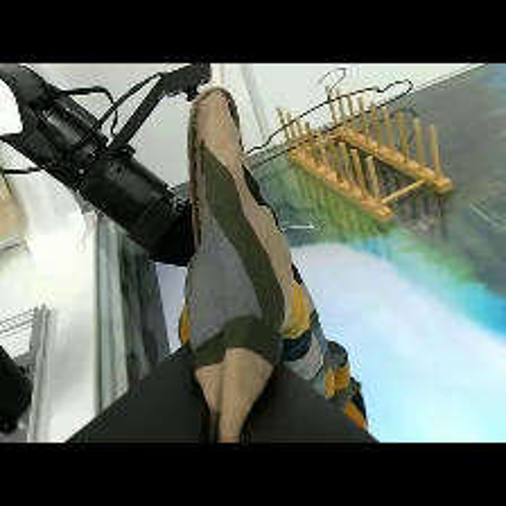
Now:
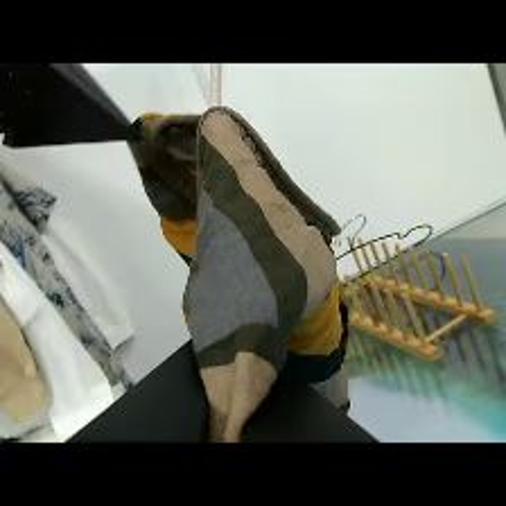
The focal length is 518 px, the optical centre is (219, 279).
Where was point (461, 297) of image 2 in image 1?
[423, 161]
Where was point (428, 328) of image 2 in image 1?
[387, 189]
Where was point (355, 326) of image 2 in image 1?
[321, 180]
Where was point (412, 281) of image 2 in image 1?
[380, 139]
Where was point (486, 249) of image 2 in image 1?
[459, 111]
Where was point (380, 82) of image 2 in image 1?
out of view
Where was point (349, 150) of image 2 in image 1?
out of view
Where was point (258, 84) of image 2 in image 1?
out of view
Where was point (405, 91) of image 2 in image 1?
out of view
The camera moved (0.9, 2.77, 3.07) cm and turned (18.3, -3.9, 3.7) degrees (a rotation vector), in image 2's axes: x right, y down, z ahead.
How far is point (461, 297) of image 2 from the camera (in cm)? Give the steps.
Same point in image 1: (423, 161)
Lens distortion: small
With the camera's turn undone = (423, 161) rotated by (-18.3, 3.9, -3.7) degrees = (457, 313)
Parallax in y = 313 - 297 = 16 px
Pixels from centre = 313 - 279 = 34 px
Depth = (focal length * move down - pixels from centre * move ahead) / parallax = (518 * 2.77 - 34 * 3.07) / 16 = (1434.86 - 104.38) / 16 = 1330.48 / 16 = 83.2 cm
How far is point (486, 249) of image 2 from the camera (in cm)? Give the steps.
Same point in image 1: (459, 111)
Lens distortion: small
With the camera's turn undone = (459, 111) rotated by (-18.3, 3.9, -3.7) degrees = (483, 264)
Parallax in y = 264 - 249 = 15 px
Pixels from centre = 264 - 279 = -15 px
Depth = (focal length * move down - pixels from centre * move ahead) / parallax = (518 * 2.77 - (-15) * 3.07) / 15 = (1434.86 - (-46.05)) / 15 = 1480.91 / 15 = 98.7 cm
